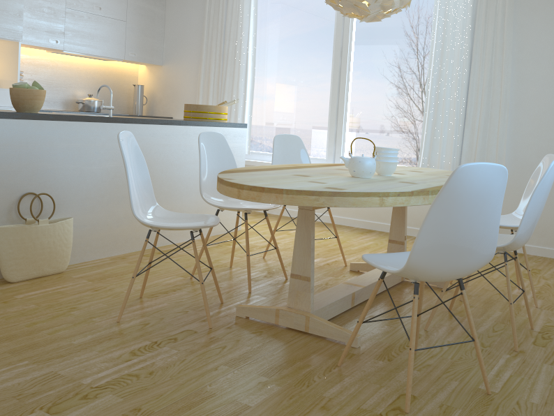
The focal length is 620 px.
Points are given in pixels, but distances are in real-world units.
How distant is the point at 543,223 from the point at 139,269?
10.9ft

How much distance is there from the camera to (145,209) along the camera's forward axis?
3.19 m

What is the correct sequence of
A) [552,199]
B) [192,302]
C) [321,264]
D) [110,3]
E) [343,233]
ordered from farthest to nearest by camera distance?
[110,3] → [343,233] → [552,199] → [321,264] → [192,302]

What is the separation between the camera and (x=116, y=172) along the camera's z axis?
13.9 ft

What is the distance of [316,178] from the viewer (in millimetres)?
3047

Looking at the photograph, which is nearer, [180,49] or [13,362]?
[13,362]

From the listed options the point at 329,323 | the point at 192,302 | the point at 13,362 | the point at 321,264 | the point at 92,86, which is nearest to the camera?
the point at 13,362

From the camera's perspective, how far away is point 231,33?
258 inches

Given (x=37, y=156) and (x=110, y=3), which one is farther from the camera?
(x=110, y=3)

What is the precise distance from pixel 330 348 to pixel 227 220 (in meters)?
2.68

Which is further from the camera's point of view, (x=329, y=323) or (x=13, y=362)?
(x=329, y=323)

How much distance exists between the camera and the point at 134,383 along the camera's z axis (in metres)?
2.36

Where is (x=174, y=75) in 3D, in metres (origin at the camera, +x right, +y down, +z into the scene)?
(-1.19, -1.54, 7.16)

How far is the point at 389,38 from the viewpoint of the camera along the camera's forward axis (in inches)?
228

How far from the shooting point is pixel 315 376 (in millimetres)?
2503

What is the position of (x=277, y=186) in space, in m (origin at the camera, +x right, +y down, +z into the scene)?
(0.00, -0.09, 2.59)

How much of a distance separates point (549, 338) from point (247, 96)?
13.9 ft

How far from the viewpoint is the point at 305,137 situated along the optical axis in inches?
252

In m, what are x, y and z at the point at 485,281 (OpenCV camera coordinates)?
(1.41, 0.50, 4.19)

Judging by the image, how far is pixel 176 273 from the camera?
12.9ft

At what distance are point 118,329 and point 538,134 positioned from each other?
3828 millimetres

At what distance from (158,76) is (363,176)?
185 inches

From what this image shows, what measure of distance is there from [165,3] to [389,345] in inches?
218
